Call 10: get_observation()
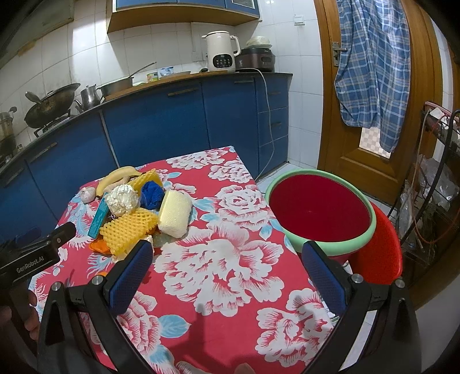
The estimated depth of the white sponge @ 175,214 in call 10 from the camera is 265 millimeters.
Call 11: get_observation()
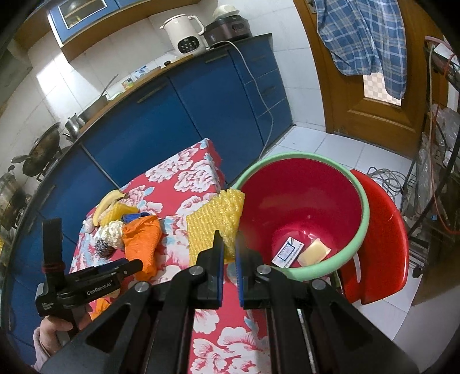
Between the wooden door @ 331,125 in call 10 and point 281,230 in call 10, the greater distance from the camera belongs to the wooden door @ 331,125 in call 10.
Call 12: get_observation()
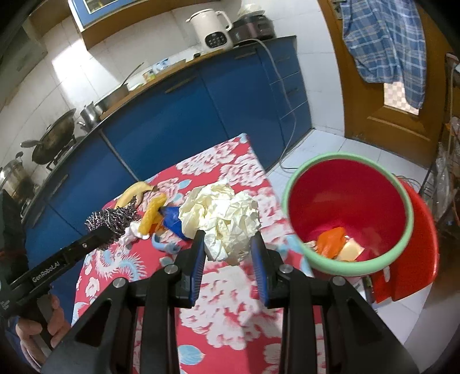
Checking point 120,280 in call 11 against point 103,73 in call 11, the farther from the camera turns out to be point 103,73 in call 11.
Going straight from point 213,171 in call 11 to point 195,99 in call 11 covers 552 millimeters.
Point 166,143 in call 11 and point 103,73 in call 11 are 765 millimeters apart.
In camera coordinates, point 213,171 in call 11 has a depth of 390 millimeters.
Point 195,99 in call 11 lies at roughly 759 millimeters from the camera.
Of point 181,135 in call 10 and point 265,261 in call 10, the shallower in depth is point 265,261 in call 10.
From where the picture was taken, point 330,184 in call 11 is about 316 millimeters away.
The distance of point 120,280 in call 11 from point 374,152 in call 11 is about 1320 millimeters.
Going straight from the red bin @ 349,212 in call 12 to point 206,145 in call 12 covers 656 millimeters.
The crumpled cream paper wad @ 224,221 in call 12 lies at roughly 115 millimeters from the camera.
